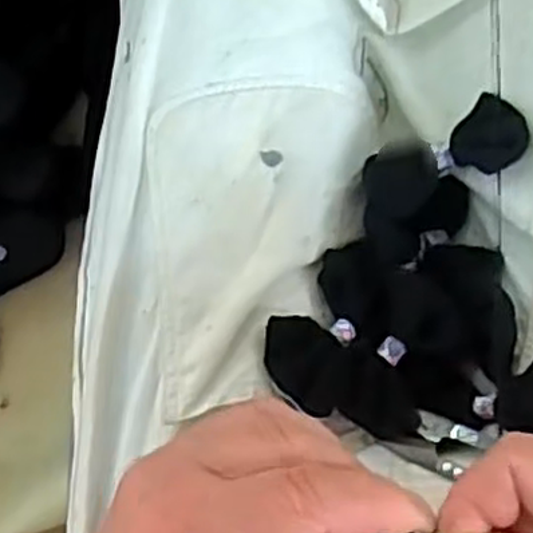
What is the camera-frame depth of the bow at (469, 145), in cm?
40.1
